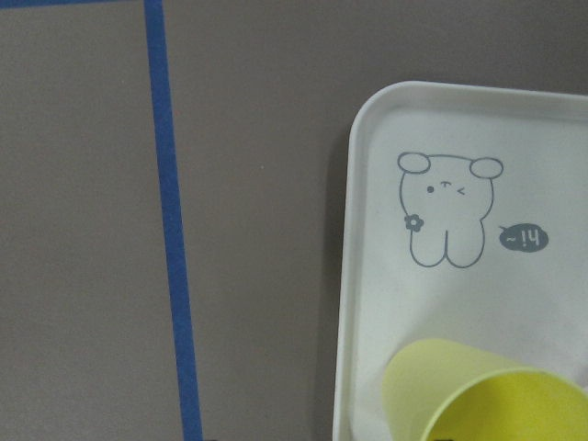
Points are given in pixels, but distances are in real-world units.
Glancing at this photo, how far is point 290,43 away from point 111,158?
0.381 ft

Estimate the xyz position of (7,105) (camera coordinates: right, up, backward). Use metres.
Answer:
(-0.152, 0.063, -0.226)

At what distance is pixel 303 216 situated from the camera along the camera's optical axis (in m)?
0.233

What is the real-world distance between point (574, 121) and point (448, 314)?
13.2 cm

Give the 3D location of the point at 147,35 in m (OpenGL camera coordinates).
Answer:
(-0.080, 0.102, -0.232)

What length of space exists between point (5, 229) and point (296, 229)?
0.154 metres

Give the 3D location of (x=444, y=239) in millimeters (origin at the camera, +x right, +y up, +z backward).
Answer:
(83, -9, -237)

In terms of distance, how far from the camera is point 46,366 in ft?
0.738

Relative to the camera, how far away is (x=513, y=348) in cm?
23.9

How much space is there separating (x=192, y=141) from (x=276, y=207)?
0.058 meters

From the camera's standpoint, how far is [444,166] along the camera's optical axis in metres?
0.238

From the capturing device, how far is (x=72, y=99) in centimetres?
22.8

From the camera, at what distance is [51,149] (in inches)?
8.94

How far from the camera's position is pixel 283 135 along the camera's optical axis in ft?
0.771

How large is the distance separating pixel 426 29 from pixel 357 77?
4.9 cm

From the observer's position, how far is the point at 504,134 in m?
0.241

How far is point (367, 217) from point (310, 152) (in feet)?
0.154

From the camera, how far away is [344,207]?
0.236 metres
